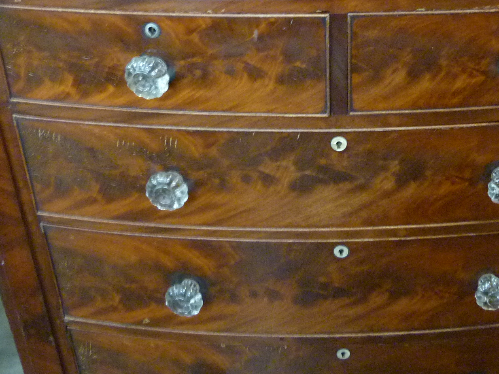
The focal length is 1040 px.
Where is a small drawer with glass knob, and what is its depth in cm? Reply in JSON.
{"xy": [164, 58], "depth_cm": 133.9}
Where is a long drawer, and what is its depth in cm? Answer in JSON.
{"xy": [332, 171], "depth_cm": 141.6}
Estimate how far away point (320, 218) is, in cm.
145.8
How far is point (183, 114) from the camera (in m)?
1.377
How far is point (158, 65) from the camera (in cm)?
131.9
